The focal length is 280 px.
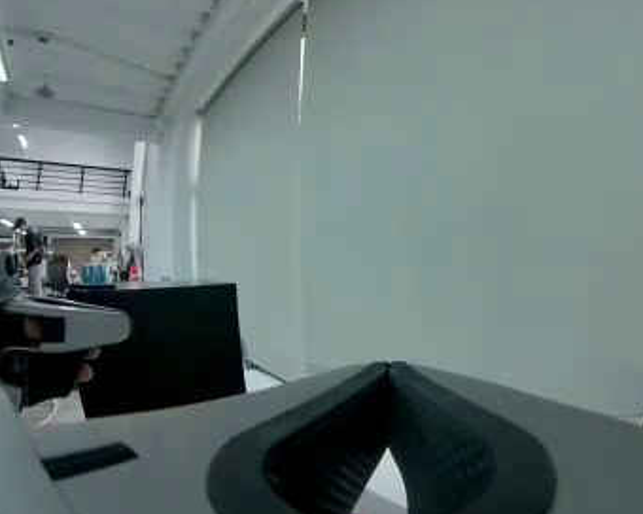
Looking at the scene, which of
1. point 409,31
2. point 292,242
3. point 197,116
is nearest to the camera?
point 409,31

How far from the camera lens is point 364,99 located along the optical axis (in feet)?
3.099

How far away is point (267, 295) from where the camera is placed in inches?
58.92

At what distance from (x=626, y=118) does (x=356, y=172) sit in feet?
2.679

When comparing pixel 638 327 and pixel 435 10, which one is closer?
pixel 638 327

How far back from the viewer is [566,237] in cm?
48.9

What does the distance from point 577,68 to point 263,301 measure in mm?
1579

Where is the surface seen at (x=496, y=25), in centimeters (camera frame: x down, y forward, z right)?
(-65.5, 55.2, 46.0)

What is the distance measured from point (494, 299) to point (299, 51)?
4.809 feet

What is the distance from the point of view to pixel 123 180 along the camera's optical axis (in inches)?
255.40

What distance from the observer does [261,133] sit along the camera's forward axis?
1.566 m

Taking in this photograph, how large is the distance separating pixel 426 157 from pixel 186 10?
234.5 cm

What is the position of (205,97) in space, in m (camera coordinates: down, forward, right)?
(-1.465, 2.487, -1.158)

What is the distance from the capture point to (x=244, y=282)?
170.9 cm

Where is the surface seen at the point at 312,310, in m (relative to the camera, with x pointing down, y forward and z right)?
(0.218, 1.178, -0.037)

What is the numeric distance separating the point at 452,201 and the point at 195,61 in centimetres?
265.5

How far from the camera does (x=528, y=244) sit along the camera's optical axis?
556mm

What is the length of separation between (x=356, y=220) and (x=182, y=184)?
2.359 meters

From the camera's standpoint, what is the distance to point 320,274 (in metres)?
1.136

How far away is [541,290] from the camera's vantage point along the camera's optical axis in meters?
0.538

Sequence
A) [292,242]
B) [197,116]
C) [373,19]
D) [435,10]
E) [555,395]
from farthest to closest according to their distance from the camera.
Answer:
1. [197,116]
2. [292,242]
3. [373,19]
4. [435,10]
5. [555,395]

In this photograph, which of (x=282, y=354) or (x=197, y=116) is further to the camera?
(x=197, y=116)
